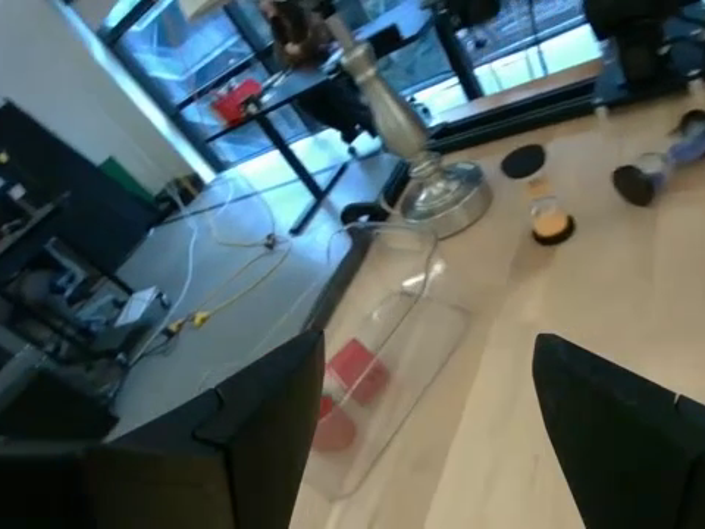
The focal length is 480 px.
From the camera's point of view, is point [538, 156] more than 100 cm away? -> no
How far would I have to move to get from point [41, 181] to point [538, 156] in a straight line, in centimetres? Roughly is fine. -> 353 cm
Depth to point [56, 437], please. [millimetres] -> It's 2441 mm away.
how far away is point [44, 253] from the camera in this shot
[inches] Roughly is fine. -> Roughly 132 in from the viewpoint.
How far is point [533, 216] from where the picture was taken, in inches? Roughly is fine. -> 20 in or so.
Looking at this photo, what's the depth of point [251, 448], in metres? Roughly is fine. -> Estimated at 0.07 m.
